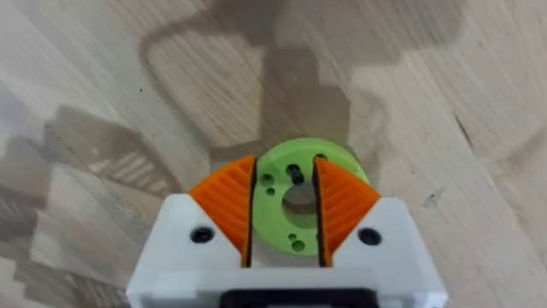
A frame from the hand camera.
Q1. depth of the surface at (421,201)
1) 24.0 centimeters
2) 8.2 centimeters
3) 41.2 centimeters
4) 14.0 centimeters
A1. 1

Q2. distance from camera to the wooden worktop seen at (102,77)?
1) 20.5 centimeters
2) 42.8 centimeters
A2. 1

Q3. Please determine how far apart the surface at (458,219) and the wooden worktop seen at (102,77) are.
1) 49.7 centimeters
2) 28.1 centimeters
3) 15.9 centimeters
A3. 2

Q4. Please report the distance between the lens and the surface at (508,250).
1) 25.8 centimeters
2) 39.1 centimeters
3) 11.2 centimeters
4) 17.0 centimeters
A4. 1

